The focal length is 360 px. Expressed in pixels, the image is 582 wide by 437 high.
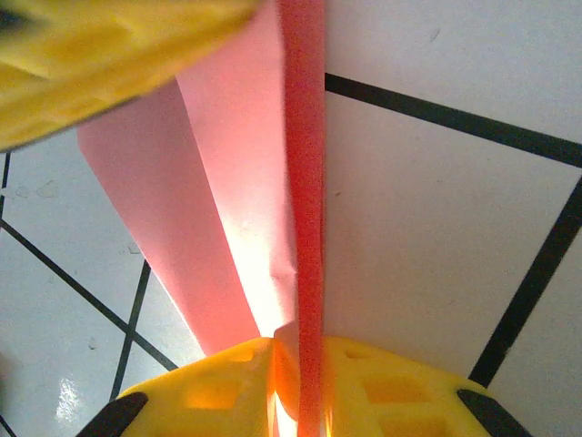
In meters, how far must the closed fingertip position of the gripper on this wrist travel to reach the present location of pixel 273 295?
0.02

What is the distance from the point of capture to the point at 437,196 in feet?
0.25

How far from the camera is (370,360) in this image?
0.245 feet

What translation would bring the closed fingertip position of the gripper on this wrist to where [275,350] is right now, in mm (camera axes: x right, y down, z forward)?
(-6, -1, 2)

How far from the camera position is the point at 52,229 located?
0.15 metres

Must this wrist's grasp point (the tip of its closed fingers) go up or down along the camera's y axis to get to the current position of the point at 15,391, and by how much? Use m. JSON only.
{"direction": "down", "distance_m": 0.048}

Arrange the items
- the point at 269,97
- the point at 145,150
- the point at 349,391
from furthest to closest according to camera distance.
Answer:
the point at 145,150
the point at 269,97
the point at 349,391

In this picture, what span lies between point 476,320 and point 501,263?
13 mm

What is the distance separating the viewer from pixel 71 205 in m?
0.14

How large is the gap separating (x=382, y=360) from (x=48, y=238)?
14.6cm

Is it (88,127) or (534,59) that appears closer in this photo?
(534,59)

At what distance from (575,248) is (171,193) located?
102mm

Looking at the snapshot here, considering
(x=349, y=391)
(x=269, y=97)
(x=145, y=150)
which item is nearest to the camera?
(x=349, y=391)

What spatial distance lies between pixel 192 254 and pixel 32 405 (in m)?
0.13

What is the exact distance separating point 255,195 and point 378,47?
0.04 metres

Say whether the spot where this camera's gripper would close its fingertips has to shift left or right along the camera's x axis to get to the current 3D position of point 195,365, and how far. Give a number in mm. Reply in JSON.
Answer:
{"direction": "left", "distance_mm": 22}

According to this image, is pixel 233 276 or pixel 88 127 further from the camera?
pixel 88 127

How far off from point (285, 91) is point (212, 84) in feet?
0.07

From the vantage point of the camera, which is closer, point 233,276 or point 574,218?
point 574,218

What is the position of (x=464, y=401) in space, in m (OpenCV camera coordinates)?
(0.029, 0.030, 0.059)

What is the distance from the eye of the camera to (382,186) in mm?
83

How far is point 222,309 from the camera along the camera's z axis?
0.345 feet

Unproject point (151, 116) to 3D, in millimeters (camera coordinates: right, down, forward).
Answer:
(-44, -33, 114)

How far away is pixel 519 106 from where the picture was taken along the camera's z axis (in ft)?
0.23

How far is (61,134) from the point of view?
14.1cm

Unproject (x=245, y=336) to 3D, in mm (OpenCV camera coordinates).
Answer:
(-13, 32, 101)

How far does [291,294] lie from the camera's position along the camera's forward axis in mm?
91
